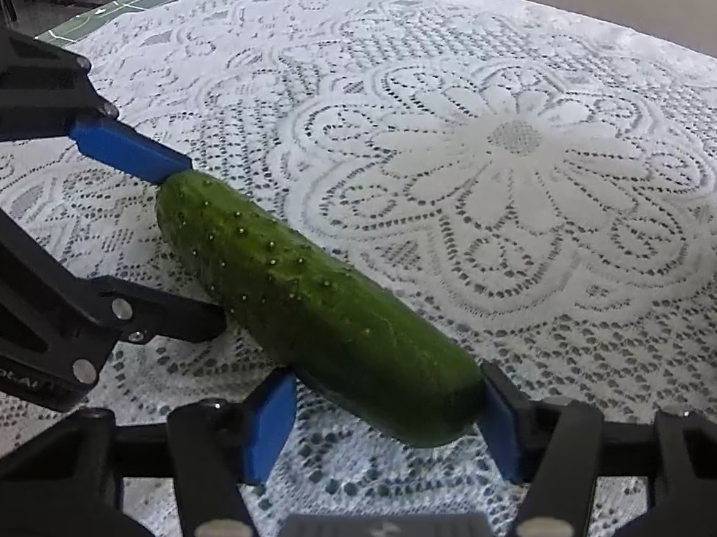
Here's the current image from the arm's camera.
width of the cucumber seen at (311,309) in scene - 3 centimetres
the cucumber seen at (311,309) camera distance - 14 centimetres
